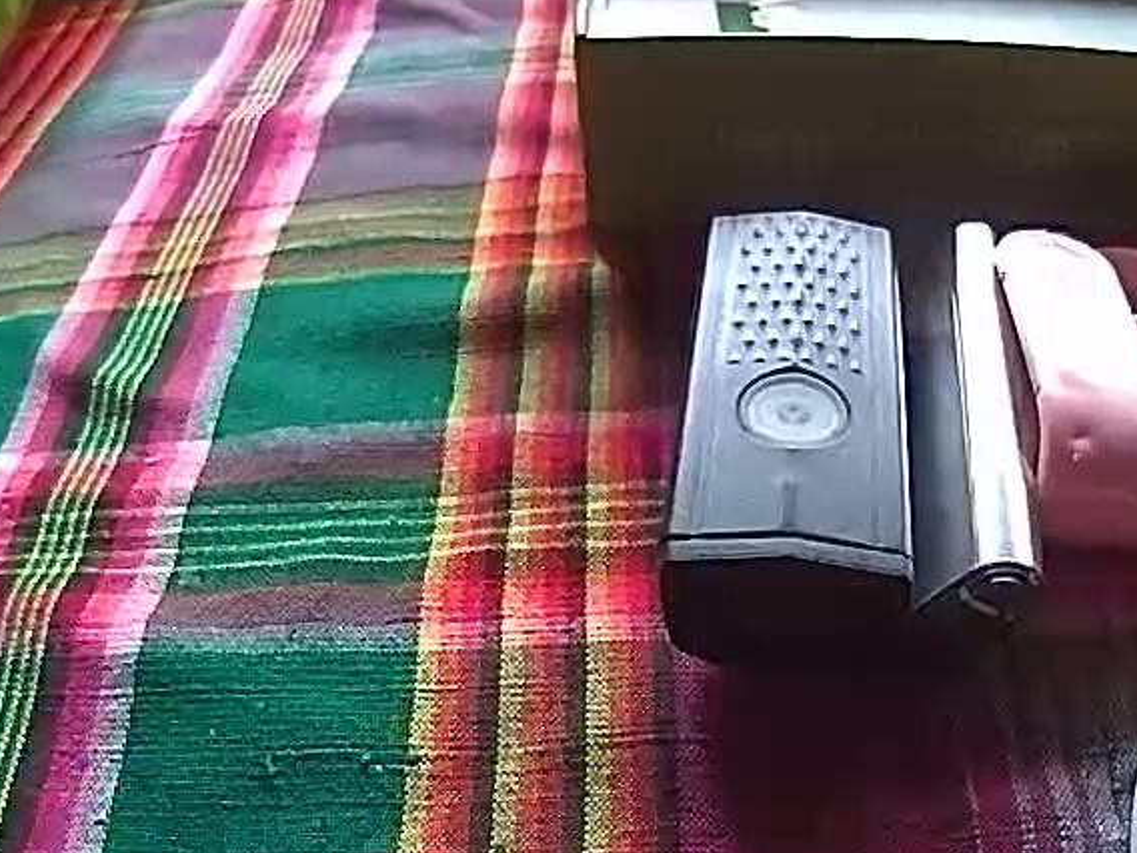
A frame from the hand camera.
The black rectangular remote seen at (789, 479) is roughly 2.6 centimetres across.
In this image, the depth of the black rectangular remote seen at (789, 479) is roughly 13.6 centimetres.
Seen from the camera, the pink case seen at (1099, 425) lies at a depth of 14.4 centimetres.
